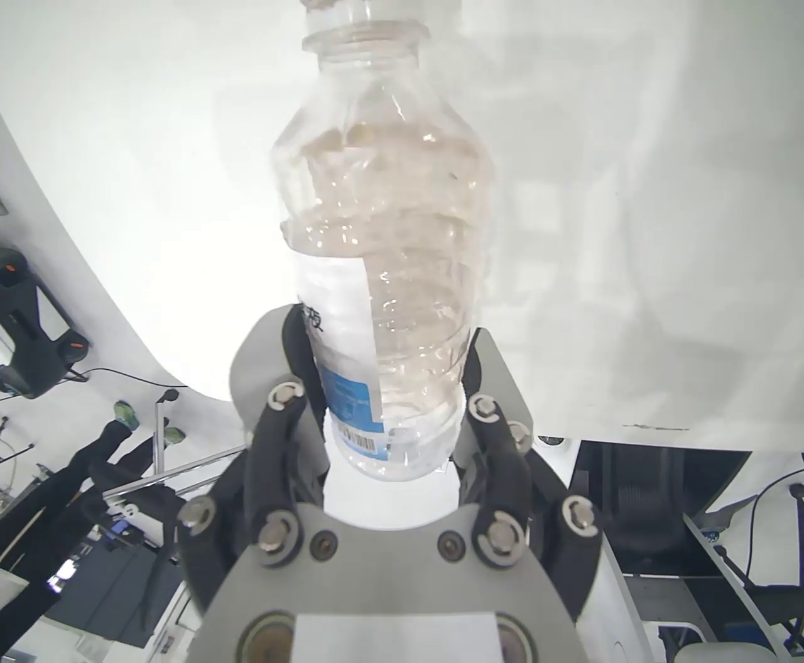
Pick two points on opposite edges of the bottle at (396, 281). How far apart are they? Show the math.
Physical size ≈ 15.4 cm
Opposite edges: (359, 20), (424, 474)
Apparent size = √((424 − 359)² + (474 − 20)²) = 459 px
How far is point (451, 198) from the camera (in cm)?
7.8
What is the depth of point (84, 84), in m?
0.12
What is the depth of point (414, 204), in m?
0.07
